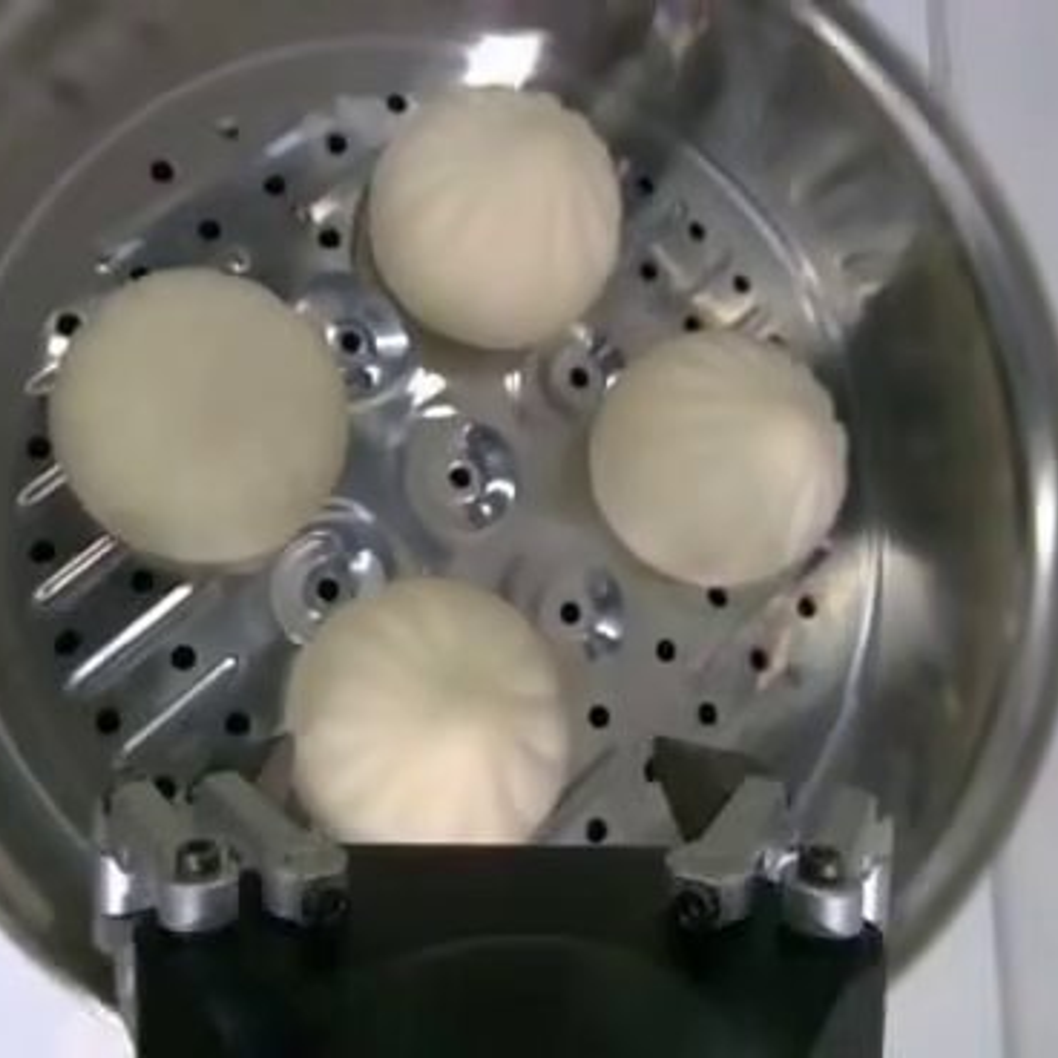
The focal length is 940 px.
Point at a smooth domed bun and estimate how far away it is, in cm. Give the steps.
Location: (495, 194)
Endpoints: (494, 90), (494, 346)
Size in pixels = 346 − 90 = 256 px
Physical size ≈ 6.9 cm
Depth = focal length × physical size ÷ size in pixels = 940 × 6.9 ÷ 256 = 25.3 cm
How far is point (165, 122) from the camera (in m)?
0.271
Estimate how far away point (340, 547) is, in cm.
26.3
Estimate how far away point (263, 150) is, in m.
0.282
